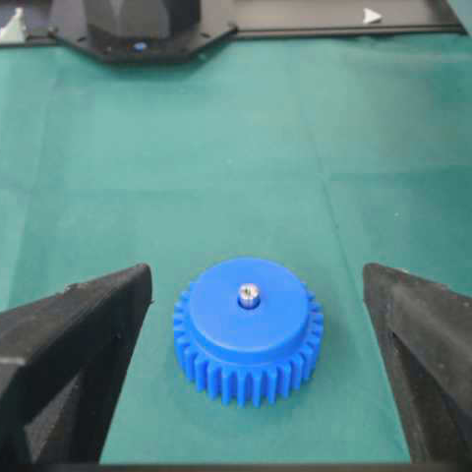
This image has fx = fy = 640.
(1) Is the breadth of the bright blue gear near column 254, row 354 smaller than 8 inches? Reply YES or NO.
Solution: YES
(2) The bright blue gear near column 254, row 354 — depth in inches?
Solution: Approximately 12.9 inches
